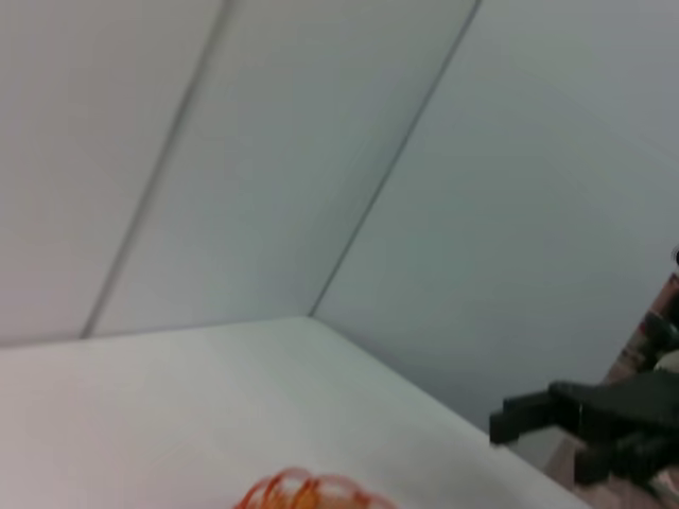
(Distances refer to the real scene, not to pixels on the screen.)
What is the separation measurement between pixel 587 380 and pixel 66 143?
598 mm

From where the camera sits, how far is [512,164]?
2.517 feet

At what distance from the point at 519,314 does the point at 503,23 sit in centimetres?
34.5

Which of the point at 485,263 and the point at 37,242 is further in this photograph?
the point at 485,263

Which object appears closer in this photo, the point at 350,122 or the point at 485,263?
the point at 350,122

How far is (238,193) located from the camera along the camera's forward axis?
0.579 m

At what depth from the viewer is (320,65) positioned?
1.896 feet

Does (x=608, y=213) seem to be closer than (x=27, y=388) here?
No

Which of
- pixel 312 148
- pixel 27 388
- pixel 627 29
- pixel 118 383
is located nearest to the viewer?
pixel 27 388

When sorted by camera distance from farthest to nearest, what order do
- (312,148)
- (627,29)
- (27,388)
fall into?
(627,29) > (312,148) > (27,388)

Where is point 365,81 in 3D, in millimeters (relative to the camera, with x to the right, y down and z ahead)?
(34, -179, 656)

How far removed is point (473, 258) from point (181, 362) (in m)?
0.381

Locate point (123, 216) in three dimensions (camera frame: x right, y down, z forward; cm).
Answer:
(-15.4, -3.0, 47.9)

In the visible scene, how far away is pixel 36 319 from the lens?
0.463 meters

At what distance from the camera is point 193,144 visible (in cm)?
49.8

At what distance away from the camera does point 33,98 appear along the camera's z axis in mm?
372

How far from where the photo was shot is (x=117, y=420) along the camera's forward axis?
16.98 inches

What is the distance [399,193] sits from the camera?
812mm

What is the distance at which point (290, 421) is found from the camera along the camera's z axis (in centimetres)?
55.2

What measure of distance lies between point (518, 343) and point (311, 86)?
15.33 inches

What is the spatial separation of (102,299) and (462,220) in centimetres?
44.2

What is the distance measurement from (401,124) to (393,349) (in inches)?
11.01

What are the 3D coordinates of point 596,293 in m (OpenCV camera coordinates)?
(0.295, 0.040, 0.728)
